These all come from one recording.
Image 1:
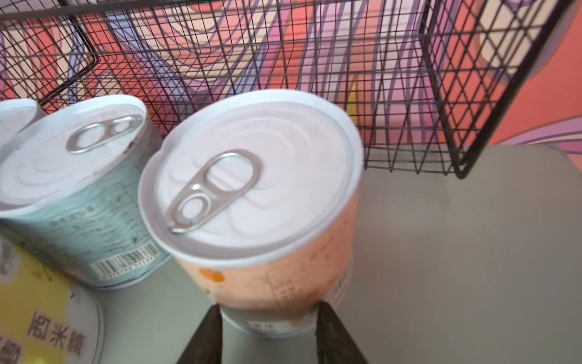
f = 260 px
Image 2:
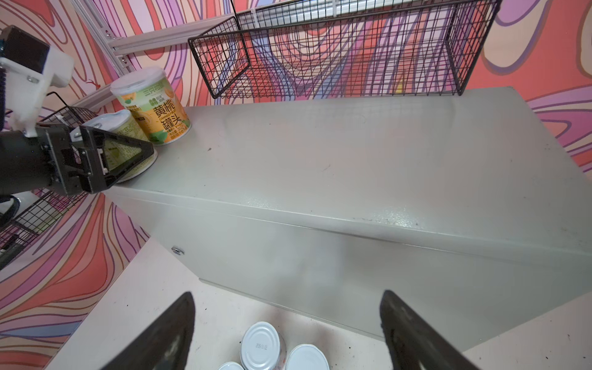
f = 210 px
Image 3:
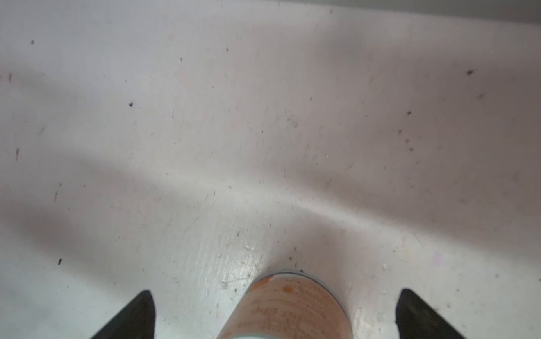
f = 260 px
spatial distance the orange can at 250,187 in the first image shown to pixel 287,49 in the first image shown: 264 mm.
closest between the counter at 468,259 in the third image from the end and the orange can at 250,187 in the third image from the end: The orange can.
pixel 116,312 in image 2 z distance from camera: 541 mm.
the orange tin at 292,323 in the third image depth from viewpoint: 126 mm.
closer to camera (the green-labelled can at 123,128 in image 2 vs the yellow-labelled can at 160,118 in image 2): The green-labelled can.
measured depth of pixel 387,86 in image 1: 306 mm.
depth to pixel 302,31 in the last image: 161 mm.
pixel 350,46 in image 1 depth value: 284 mm.
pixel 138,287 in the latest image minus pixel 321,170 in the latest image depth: 43 mm.
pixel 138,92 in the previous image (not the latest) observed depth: 282 mm.
